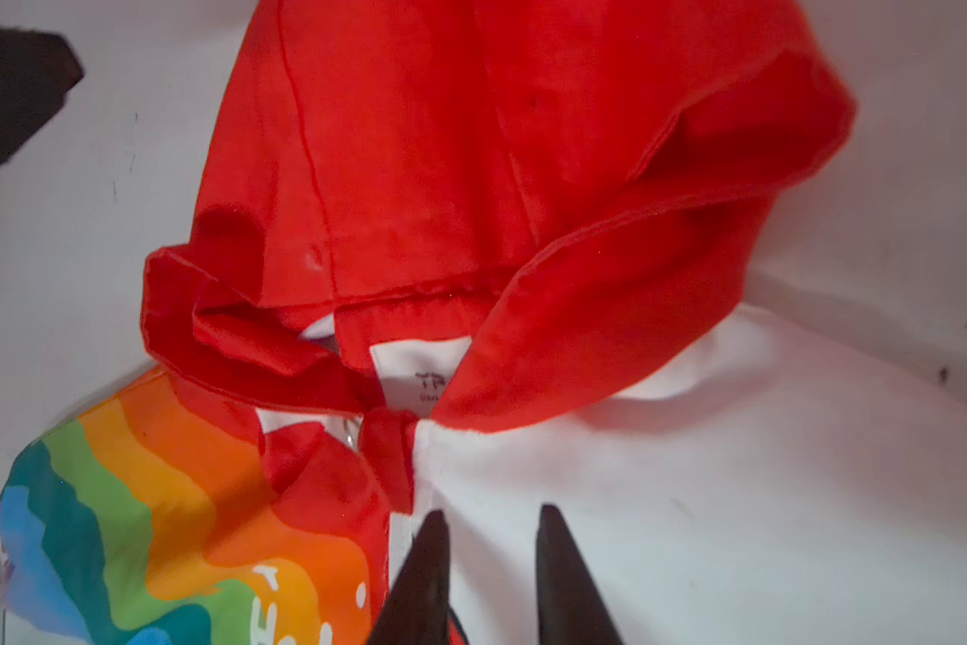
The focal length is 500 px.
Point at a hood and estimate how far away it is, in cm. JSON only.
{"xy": [532, 99], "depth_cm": 16.6}
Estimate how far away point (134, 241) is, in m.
0.34
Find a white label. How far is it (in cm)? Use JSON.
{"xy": [413, 364], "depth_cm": 19.2}
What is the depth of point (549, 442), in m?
0.17
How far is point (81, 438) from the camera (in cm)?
31.1
